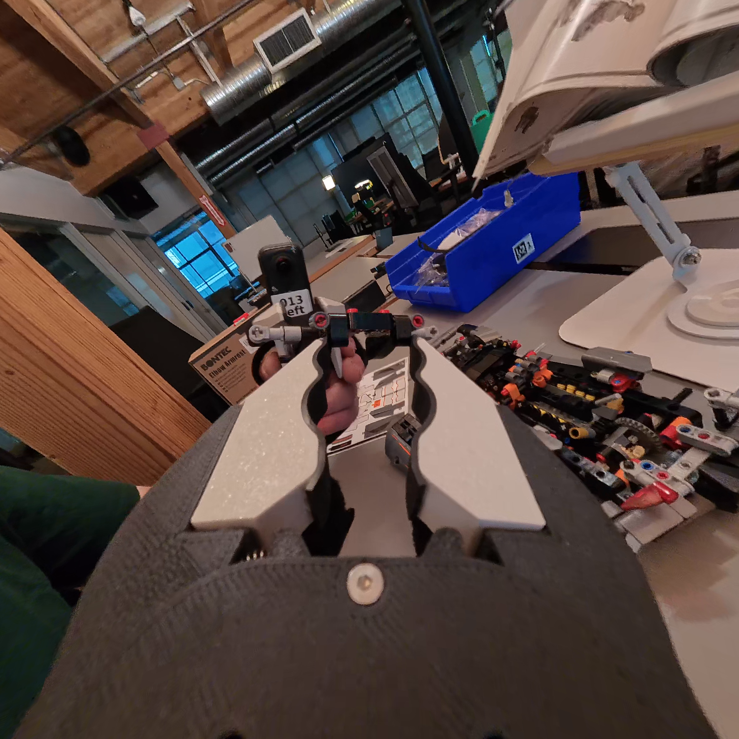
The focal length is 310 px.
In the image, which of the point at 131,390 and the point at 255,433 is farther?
the point at 131,390

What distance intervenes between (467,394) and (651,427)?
0.602 ft

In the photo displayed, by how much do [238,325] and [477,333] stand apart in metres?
0.532

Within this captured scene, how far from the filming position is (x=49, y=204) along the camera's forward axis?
10.669 ft

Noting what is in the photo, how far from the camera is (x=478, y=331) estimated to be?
1.100 ft

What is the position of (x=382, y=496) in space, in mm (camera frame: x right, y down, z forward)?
(13, 123, 299)

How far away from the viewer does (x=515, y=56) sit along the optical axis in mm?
357

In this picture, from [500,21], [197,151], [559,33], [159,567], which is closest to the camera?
[159,567]

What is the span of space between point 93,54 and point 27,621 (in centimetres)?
503.5

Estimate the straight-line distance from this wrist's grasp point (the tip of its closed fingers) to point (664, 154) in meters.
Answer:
0.227

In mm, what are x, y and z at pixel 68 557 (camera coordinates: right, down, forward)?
(-311, 193, 320)

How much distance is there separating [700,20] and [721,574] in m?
0.258

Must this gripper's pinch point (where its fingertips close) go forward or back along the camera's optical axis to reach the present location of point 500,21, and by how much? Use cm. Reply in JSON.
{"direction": "forward", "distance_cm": 87.3}

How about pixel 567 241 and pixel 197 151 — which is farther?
pixel 197 151

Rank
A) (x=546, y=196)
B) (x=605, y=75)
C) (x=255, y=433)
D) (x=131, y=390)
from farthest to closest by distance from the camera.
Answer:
(x=131, y=390)
(x=546, y=196)
(x=605, y=75)
(x=255, y=433)

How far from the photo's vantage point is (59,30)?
2.323 m

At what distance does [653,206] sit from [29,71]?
195.03 inches

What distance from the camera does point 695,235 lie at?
35.0cm

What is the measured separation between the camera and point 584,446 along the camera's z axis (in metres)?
0.216

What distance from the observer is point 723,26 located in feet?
0.435

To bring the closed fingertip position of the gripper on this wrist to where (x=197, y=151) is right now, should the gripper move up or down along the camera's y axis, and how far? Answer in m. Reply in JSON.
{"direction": "up", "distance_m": 3.235}

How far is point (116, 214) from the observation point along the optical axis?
4.527 m

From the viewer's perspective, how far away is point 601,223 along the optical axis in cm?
48.9

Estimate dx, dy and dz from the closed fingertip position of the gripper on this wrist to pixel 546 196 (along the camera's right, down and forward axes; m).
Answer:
(0.272, -0.251, 0.324)

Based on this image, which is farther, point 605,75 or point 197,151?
point 197,151

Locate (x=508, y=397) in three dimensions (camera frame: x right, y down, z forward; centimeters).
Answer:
(11.4, 2.3, 25.5)

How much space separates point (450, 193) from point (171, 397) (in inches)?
115.04
